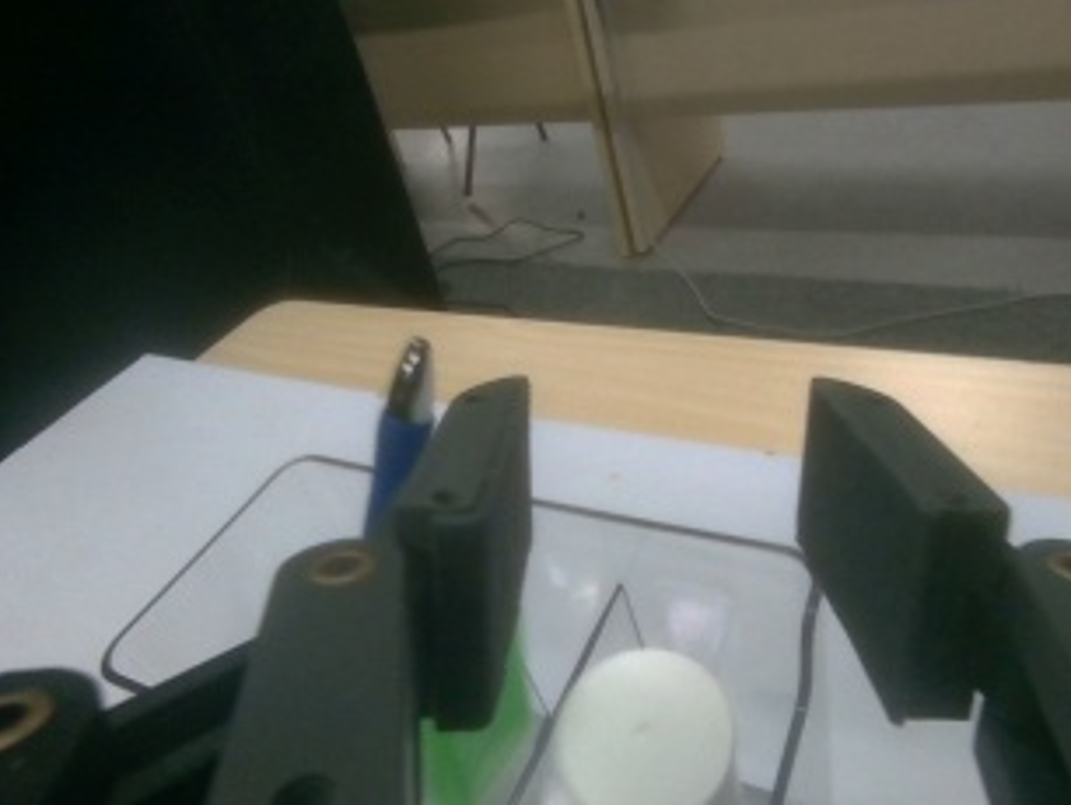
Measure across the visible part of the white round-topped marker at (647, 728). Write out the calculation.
Physical span ~ 3.0 cm
Edges: (558, 728), (733, 728)
Span in pixels = 733 - 558 = 175 px
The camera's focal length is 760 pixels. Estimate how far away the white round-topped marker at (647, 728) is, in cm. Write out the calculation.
Distance from the camera = focal length * physical span / span in pixels = 760 * 3.0 / 175 = 13.0 cm
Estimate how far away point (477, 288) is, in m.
1.860
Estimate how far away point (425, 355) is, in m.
0.151
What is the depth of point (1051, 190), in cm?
169.6
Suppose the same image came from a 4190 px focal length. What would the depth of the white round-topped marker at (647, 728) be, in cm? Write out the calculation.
Distance from the camera = focal length * physical span / span in pixels = 4190 * 3.0 / 175 = 71.8 cm
